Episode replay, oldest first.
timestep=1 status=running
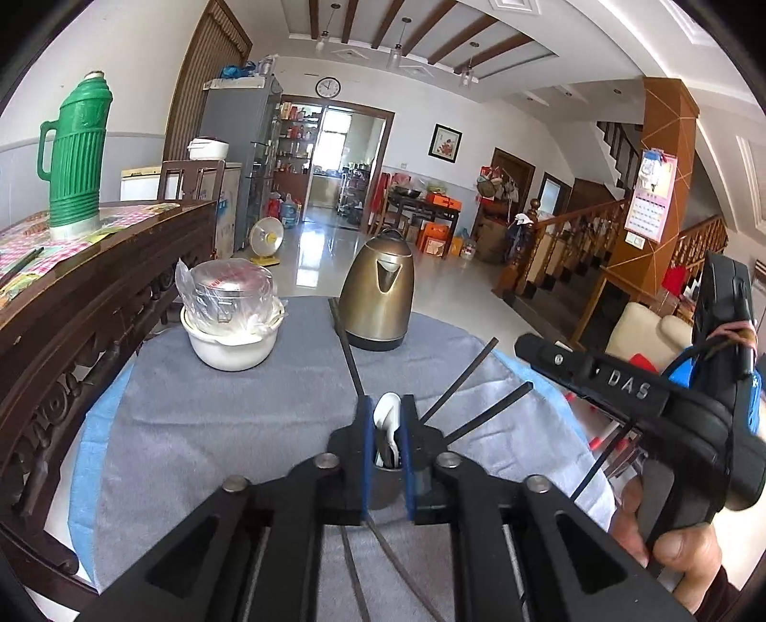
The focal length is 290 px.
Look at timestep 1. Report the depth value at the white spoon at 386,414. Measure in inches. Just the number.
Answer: 4.9
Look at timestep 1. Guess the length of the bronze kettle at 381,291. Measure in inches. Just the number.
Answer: 9.5
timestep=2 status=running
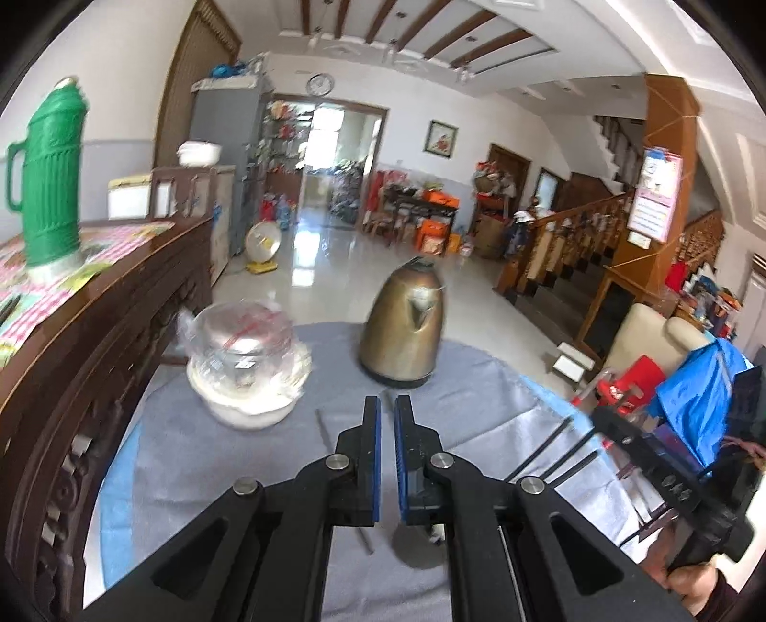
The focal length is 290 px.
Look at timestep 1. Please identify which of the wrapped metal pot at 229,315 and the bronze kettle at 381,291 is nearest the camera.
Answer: wrapped metal pot
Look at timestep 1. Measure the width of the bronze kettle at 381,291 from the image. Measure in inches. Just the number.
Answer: 5.4
